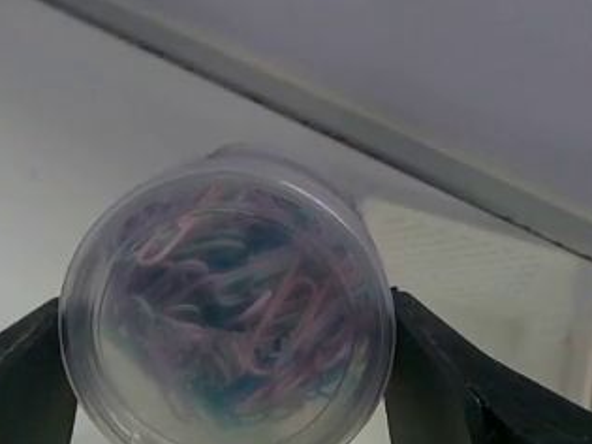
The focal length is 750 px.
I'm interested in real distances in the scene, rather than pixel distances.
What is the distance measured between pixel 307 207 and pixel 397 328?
0.088ft

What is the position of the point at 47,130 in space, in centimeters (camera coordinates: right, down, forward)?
(-18.9, -6.9, 55.4)

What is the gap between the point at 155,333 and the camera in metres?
0.14

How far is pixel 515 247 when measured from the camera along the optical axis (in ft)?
1.33

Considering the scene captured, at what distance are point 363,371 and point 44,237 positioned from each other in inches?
16.42

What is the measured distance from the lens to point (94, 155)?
544 mm

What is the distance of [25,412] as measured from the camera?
4.27 inches

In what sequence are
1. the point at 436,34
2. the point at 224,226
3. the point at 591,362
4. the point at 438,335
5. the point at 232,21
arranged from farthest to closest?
1. the point at 232,21
2. the point at 436,34
3. the point at 591,362
4. the point at 224,226
5. the point at 438,335

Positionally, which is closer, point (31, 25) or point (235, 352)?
point (235, 352)

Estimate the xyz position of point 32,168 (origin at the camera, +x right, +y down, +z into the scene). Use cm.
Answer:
(-19.4, -3.9, 53.7)

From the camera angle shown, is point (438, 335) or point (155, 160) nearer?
point (438, 335)

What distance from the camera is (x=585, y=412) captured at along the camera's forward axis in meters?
0.09

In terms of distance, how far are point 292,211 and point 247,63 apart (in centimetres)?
48.1

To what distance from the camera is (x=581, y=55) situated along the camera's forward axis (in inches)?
17.41

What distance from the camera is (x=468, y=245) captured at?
412mm

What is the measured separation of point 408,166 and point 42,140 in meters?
0.28

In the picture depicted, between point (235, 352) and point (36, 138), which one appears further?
point (36, 138)

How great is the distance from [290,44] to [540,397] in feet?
1.64

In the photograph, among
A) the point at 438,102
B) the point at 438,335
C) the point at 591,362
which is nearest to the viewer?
the point at 438,335

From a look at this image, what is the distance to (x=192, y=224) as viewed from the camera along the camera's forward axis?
137 mm

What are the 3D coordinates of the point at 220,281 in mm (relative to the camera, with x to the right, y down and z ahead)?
(-14, 11, 138)

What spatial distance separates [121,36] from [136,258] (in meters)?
0.52

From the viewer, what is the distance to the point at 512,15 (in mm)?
444
